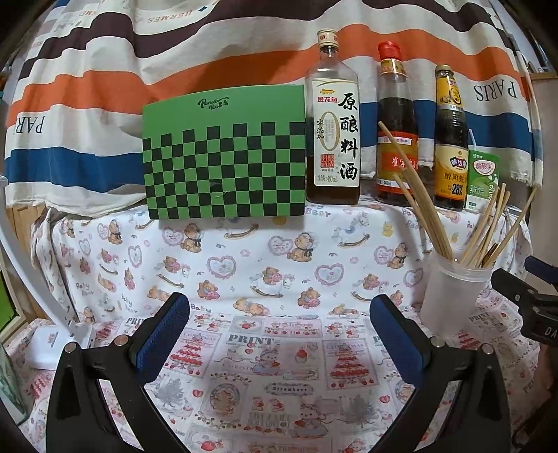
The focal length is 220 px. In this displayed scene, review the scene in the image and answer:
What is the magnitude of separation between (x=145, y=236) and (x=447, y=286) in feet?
1.244

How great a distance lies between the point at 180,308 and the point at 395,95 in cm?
33.5

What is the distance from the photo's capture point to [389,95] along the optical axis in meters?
0.222

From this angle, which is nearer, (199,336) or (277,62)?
(199,336)

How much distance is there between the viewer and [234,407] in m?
0.139

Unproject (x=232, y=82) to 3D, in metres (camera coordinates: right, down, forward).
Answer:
(-0.068, -0.229, 0.263)

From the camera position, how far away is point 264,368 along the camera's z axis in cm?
18.7

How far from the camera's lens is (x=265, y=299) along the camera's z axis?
26.9cm

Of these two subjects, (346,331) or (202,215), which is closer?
(202,215)

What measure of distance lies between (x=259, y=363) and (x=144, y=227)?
0.703ft

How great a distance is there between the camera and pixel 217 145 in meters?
0.187

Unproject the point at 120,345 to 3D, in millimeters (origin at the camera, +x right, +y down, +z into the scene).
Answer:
(-62, 44, 59)

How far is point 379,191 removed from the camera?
277mm

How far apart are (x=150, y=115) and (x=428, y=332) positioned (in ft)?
1.387

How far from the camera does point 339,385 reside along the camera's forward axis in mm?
160

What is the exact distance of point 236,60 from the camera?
23.1 centimetres

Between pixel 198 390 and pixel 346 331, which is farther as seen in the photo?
pixel 346 331
